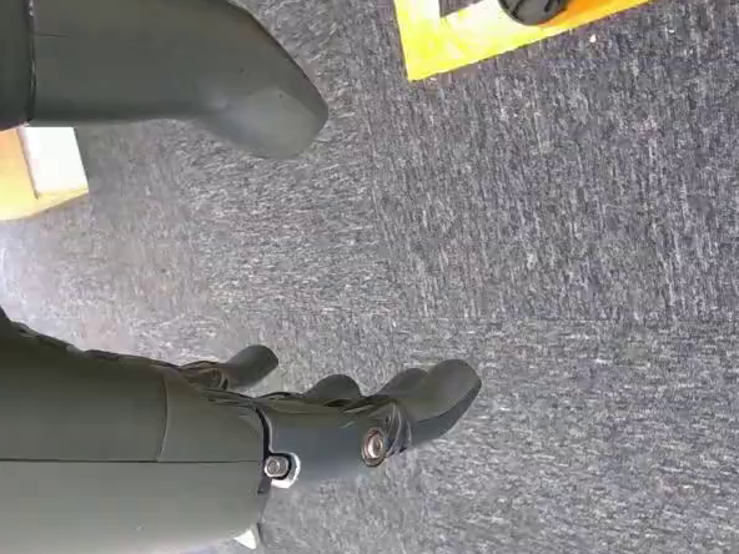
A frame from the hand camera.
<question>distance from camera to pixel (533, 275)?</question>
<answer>Roughly 66.2 centimetres.</answer>
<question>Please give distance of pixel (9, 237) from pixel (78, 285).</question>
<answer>~57.3 centimetres</answer>
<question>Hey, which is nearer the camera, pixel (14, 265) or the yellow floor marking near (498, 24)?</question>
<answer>The yellow floor marking near (498, 24) is the nearer one.</answer>
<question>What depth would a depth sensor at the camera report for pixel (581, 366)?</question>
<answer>Approximately 65.5 centimetres.</answer>
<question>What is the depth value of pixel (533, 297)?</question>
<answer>Roughly 66.9 centimetres from the viewpoint.</answer>
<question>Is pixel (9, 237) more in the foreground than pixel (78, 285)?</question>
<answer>no</answer>
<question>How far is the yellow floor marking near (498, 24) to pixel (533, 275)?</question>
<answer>Estimated: 28.8 centimetres.</answer>
